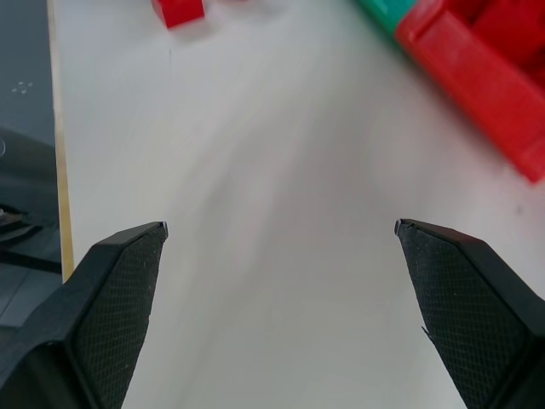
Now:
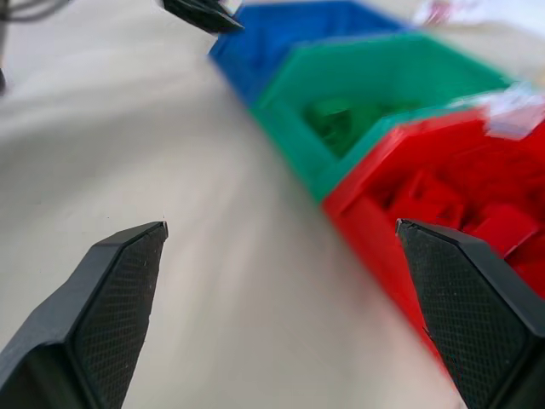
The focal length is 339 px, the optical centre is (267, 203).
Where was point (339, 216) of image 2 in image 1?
[415, 40]
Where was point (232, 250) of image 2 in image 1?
[298, 84]
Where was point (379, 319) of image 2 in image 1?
[449, 144]
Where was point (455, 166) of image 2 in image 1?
out of view
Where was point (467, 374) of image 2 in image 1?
on the gripper
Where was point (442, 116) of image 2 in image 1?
out of view
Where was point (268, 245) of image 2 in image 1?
[335, 80]
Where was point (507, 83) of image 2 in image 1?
out of view
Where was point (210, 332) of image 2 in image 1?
[282, 151]
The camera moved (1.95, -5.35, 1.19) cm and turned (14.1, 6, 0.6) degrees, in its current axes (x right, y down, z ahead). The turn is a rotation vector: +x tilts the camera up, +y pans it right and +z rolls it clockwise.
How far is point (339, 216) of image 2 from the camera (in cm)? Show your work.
In image 1: (415, 40)
Lens distortion: small
With the camera's turn undone = (415, 40) rotated by (-14.1, -6, -0.6) degrees = (364, 136)
Parallax in y = 136 - 216 = -80 px
Pixels from centre = 136 - 203 = -67 px
Depth = (focal length × move down - pixels from centre × move ahead) / parallax = (339 × (-5.35) - (-67) × 1.19) / (-80) = (-1813.65 - (-79.73)) / (-80) = -1733.92 / (-80) = 21.7 cm
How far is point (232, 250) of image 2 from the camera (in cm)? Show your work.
In image 1: (298, 84)
Lens distortion: small
With the camera's turn undone = (298, 84) rotated by (-14.1, -6, -0.6) degrees = (261, 172)
Parallax in y = 172 - 250 = -78 px
Pixels from centre = 172 - 203 = -31 px
Depth = (focal length × move down - pixels from centre × move ahead) / parallax = (339 × (-5.35) - (-31) × 1.19) / (-78) = (-1813.65 - (-36.89)) / (-78) = -1776.76 / (-78) = 22.8 cm
